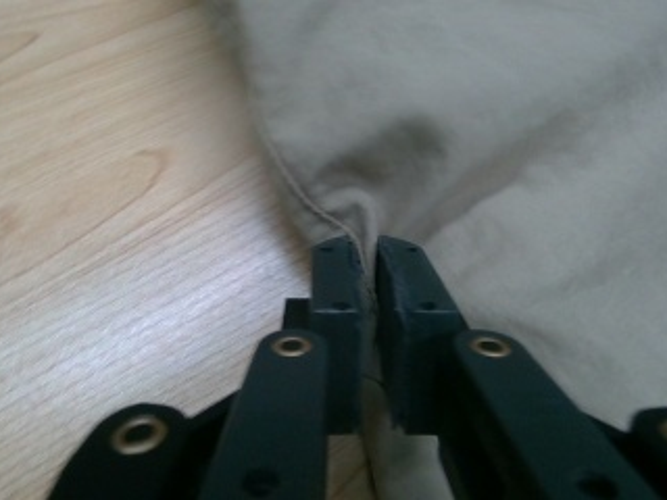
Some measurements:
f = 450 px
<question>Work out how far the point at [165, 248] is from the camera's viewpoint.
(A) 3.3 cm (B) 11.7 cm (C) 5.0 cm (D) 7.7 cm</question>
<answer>(B)</answer>
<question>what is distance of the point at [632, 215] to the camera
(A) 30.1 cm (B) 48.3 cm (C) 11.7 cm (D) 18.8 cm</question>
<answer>(C)</answer>
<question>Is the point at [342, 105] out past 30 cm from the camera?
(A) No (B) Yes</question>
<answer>(A)</answer>
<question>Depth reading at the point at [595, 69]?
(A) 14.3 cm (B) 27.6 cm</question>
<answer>(A)</answer>
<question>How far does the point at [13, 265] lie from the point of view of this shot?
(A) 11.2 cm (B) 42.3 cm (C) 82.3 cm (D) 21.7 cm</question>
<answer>(A)</answer>
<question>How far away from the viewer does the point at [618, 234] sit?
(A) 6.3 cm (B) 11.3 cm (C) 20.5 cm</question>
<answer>(B)</answer>
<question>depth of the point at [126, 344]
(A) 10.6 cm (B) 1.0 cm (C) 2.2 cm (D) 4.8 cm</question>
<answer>(A)</answer>
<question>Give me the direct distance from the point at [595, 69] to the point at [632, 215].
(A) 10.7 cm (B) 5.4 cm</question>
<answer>(B)</answer>
